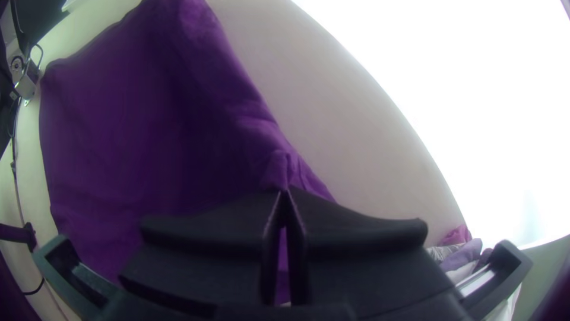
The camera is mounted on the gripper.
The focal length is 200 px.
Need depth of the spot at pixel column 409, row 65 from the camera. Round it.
The depth is 42 centimetres.

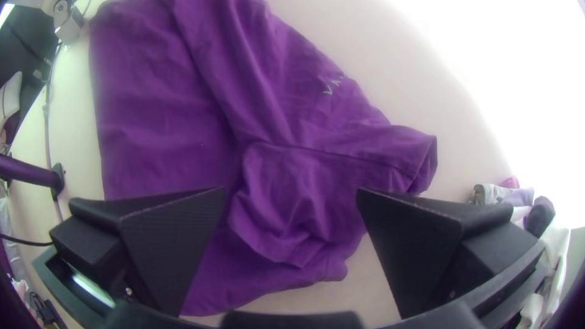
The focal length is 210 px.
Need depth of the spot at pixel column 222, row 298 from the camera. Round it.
The depth is 15 centimetres.

